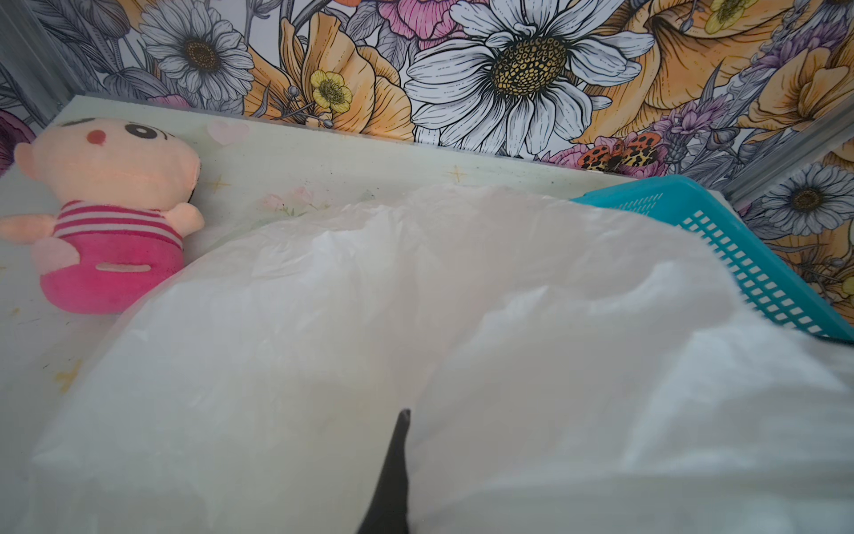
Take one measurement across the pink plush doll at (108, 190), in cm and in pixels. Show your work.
Actual size: about 16.5 cm
Edge pixels: (82, 313), (123, 120)
Apparent size = sqrt((123 - 82)^2 + (313 - 120)^2) = 197 px
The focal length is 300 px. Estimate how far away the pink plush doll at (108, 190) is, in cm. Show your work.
Depth = focal length * actual size / apparent size = 300 * 16.5 / 197 = 25.1 cm
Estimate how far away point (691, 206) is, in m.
0.410
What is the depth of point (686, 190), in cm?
40.7
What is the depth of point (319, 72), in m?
0.424
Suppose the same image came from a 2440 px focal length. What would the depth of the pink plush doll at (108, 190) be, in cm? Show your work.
Depth = focal length * actual size / apparent size = 2440 * 16.5 / 197 = 204.4 cm
